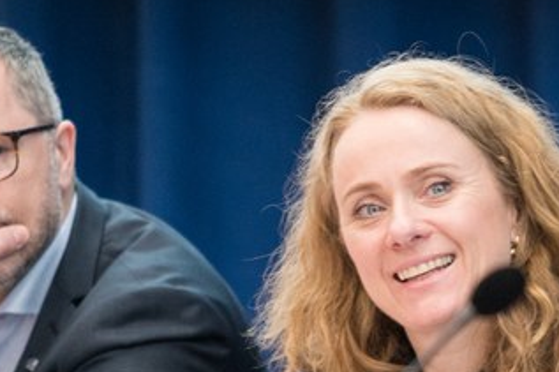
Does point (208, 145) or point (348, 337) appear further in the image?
point (208, 145)

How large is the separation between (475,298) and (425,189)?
1.07 m

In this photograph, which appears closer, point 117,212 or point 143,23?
point 117,212

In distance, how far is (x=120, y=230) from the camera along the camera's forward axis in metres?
5.95

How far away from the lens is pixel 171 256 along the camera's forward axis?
5.76 meters

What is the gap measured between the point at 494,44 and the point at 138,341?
282cm

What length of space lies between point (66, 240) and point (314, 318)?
996 mm

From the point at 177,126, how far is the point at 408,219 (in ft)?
10.6

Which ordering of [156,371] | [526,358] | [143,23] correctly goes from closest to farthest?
[526,358], [156,371], [143,23]

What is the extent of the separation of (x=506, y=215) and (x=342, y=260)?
366 millimetres

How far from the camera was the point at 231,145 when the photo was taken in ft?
25.9

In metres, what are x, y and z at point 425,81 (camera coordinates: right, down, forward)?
(0.19, -0.14, 4.78)

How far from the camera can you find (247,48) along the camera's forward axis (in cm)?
789

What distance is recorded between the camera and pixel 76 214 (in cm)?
592

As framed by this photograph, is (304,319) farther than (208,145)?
No

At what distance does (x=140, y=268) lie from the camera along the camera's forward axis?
18.6 ft

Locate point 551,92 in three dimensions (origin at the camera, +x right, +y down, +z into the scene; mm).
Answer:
(604, -208, 8033)

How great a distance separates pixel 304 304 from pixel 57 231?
0.97 meters

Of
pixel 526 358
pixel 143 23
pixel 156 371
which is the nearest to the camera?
pixel 526 358

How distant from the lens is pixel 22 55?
594 cm

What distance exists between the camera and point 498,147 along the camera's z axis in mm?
4732

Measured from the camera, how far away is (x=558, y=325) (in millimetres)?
4605

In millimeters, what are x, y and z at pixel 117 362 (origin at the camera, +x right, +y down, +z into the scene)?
(-241, 262, 5370)
